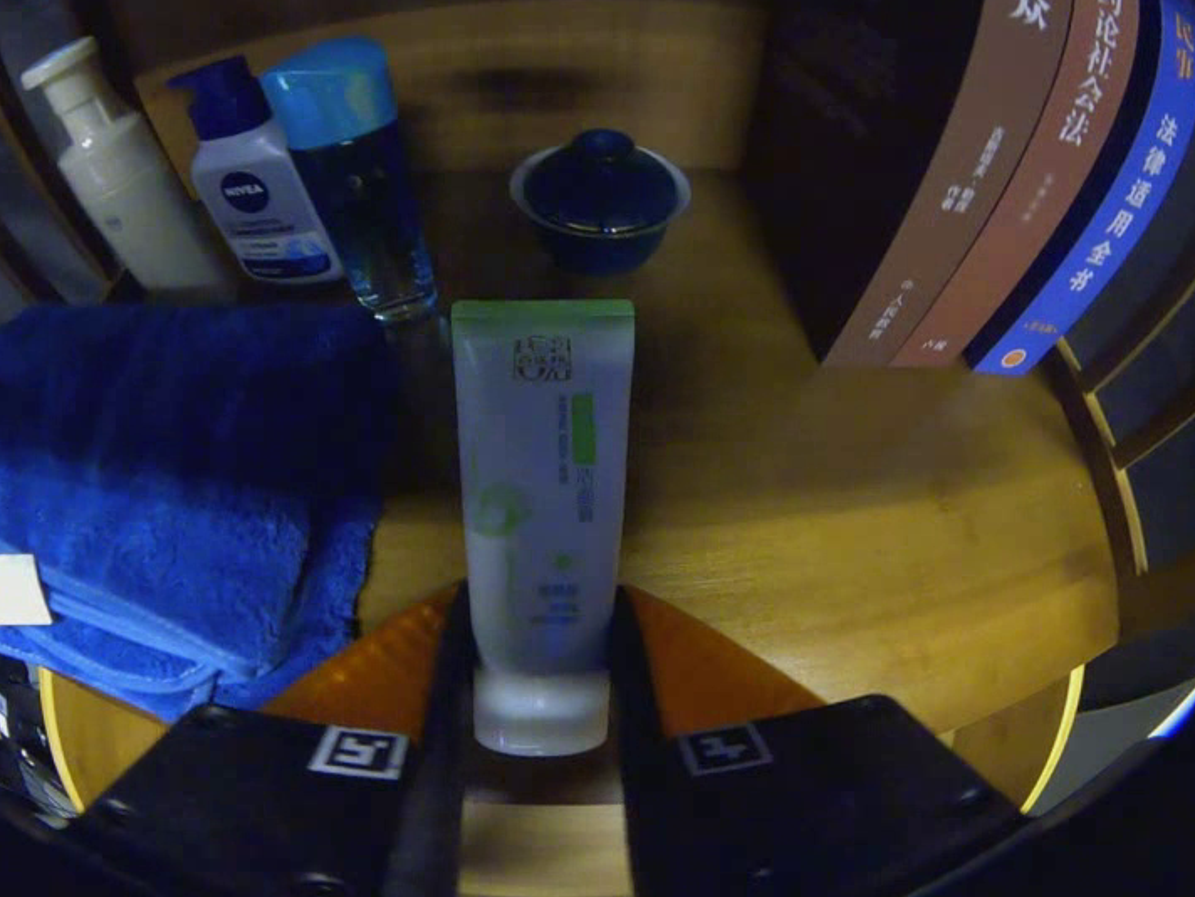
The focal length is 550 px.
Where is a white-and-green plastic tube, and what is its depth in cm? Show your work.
Pixel: (541, 501)
Edges: (464, 528), (621, 528)
Apparent size = 621 - 464 = 157 px
True size ≈ 3.3 cm
Distance from the camera = focal length × true size / apparent size = 550 × 3.3 / 157 = 11.6 cm
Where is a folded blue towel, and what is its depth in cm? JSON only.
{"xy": [161, 481], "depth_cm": 12.8}
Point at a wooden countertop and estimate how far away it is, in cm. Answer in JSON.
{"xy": [853, 501], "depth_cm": 17.7}
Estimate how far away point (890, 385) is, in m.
0.207
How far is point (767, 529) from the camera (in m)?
0.175
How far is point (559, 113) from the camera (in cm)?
27.6
